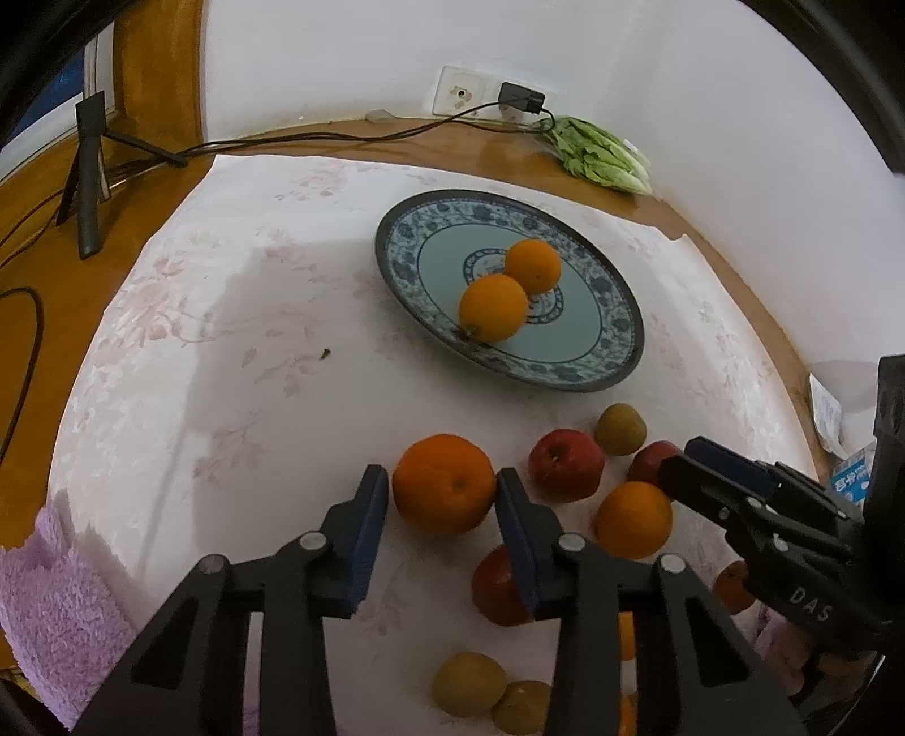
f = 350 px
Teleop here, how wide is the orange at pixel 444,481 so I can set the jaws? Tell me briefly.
I'd say 34 millimetres.
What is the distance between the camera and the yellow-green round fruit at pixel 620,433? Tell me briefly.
Around 148 millimetres.
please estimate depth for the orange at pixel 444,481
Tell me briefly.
Around 105 millimetres.
